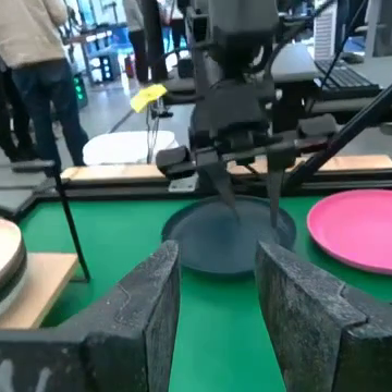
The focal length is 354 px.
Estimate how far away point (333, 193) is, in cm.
62.9
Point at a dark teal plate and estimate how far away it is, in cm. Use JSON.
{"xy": [216, 245], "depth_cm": 52.3}
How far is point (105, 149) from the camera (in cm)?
161.7
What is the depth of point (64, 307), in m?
0.472
